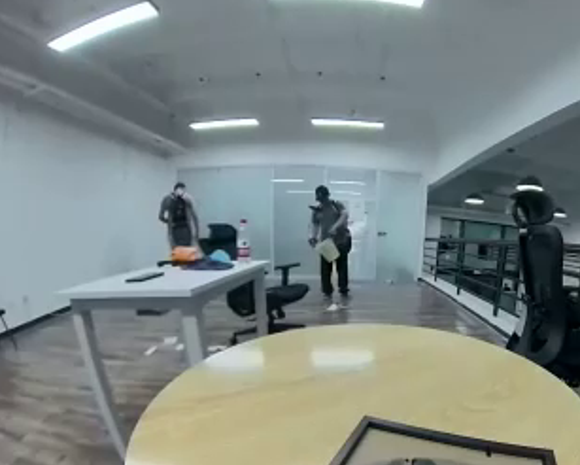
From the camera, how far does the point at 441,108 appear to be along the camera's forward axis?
5.016m

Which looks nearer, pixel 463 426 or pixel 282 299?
pixel 463 426

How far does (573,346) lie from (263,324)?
5.238ft

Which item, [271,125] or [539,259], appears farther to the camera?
[271,125]

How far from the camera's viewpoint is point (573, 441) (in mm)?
138

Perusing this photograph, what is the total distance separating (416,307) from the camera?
3.420m

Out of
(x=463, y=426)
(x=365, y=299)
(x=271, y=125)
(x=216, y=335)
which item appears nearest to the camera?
(x=463, y=426)

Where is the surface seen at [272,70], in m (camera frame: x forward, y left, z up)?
(4.998, 0.416, 2.687)

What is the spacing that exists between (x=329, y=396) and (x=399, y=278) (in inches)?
218.85

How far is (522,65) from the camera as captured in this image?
2.258 m

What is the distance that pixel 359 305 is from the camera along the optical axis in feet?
11.958

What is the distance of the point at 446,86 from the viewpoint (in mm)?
4362

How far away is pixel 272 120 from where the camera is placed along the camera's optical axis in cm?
606.6

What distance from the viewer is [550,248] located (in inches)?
31.08

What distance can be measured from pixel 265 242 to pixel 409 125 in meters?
3.634

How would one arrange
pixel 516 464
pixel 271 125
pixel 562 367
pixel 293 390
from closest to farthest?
pixel 516 464
pixel 293 390
pixel 562 367
pixel 271 125

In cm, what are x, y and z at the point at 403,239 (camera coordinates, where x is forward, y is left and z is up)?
(543.6, -217.9, -6.0)

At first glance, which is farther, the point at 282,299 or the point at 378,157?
the point at 378,157

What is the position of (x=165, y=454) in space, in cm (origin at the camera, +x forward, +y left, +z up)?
(24.3, 14.4, -20.2)

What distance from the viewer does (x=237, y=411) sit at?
314mm

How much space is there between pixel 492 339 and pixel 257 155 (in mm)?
5353

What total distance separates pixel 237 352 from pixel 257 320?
1204mm

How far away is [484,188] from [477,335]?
413.8cm
